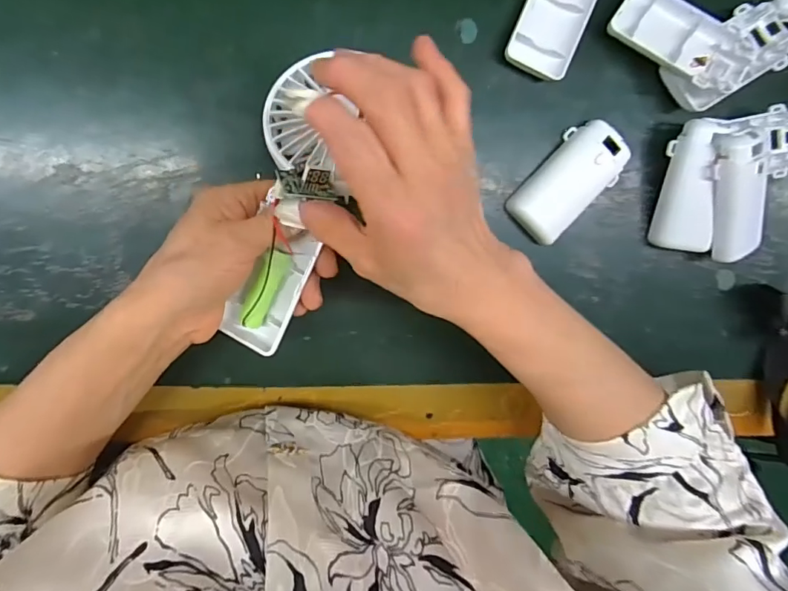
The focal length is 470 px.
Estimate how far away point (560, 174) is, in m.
0.33
